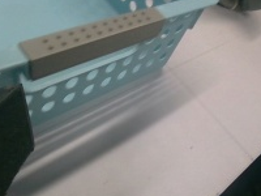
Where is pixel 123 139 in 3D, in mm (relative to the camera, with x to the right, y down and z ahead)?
(-5, 30, 203)

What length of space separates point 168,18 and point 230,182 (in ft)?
0.415

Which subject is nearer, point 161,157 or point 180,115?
point 161,157

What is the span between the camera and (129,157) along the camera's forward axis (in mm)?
195

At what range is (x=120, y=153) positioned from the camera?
196 millimetres

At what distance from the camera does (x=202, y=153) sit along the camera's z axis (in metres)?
0.212

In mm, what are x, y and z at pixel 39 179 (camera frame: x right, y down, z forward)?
(-55, 50, 173)

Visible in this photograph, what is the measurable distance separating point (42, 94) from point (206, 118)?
0.135 m

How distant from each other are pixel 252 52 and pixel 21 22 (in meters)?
0.234

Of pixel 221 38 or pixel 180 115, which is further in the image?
pixel 221 38

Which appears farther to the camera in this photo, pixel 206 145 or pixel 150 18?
pixel 206 145

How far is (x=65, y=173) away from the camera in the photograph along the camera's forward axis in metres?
0.179

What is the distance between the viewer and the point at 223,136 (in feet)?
0.747

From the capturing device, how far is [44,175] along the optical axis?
0.175 meters

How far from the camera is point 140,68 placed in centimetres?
22.1

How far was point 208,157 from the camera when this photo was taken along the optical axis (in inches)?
8.33

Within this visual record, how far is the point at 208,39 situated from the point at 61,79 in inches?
7.52
